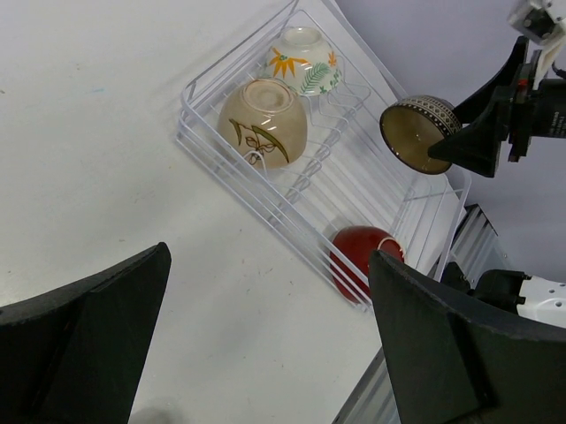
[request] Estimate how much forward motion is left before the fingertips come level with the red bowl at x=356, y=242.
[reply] approximately 19.6 centimetres
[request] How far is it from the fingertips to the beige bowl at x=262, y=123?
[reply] approximately 26.7 centimetres
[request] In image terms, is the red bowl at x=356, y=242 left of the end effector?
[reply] no
